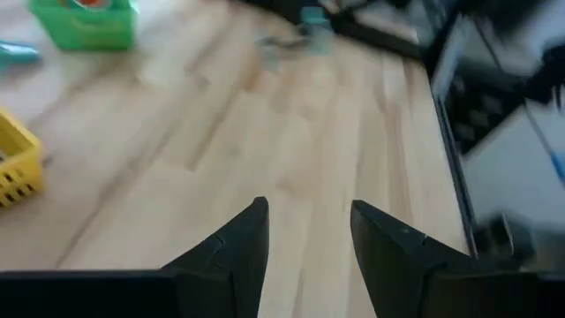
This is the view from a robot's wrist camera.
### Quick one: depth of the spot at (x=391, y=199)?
~14 inches

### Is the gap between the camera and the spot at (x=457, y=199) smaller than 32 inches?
yes

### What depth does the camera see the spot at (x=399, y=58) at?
~24 inches

